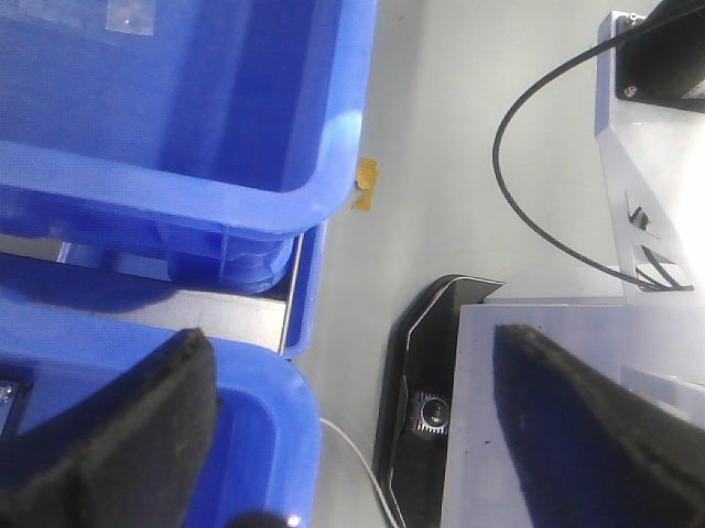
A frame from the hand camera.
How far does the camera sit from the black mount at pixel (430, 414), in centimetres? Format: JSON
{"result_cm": 92.3}

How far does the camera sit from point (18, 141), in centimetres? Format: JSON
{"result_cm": 32.8}

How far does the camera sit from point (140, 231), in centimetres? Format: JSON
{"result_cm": 24.1}

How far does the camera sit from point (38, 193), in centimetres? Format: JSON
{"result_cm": 17.7}

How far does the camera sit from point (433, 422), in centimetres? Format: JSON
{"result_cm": 92.1}

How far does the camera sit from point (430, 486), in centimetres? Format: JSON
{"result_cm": 95.2}

